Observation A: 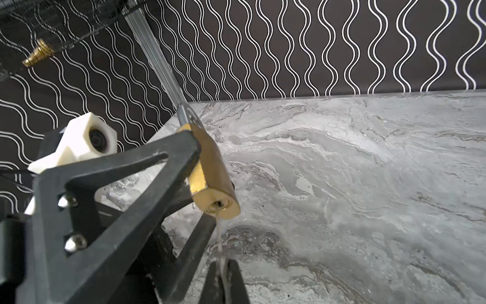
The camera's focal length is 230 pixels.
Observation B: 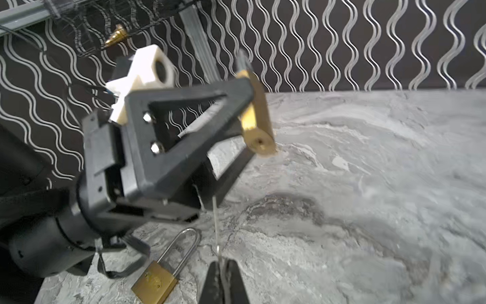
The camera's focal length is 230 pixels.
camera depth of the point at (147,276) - 31.8 cm
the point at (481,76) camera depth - 44.0 cm
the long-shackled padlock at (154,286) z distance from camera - 30.4 cm
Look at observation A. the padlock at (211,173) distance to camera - 11.0 cm
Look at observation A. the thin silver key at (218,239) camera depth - 30.3 cm
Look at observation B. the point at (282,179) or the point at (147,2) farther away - the point at (147,2)
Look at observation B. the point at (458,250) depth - 25.3 cm
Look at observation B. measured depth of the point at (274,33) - 61.2 cm
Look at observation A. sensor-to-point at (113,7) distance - 47.7 cm
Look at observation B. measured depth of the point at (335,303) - 24.7 cm
